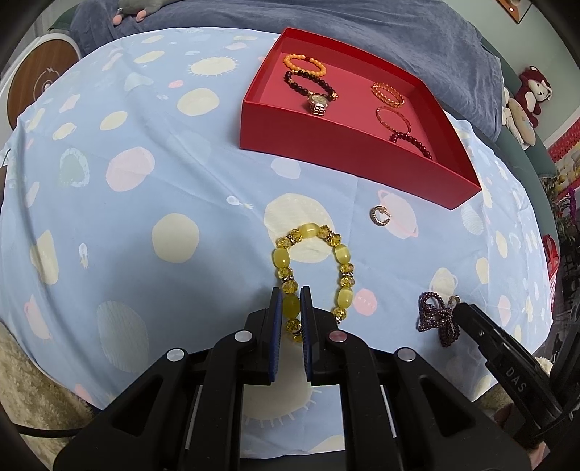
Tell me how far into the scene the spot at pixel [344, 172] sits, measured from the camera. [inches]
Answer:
It's roughly 7.3 inches from the lens.
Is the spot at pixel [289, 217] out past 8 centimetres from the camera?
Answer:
yes
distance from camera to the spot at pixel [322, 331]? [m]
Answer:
Looks like 0.086 metres.
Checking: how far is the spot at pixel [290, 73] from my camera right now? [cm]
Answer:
22.6 centimetres.
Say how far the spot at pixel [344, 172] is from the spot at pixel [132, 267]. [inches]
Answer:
Around 7.1 inches, point to point.
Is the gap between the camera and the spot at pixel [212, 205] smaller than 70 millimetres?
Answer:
no
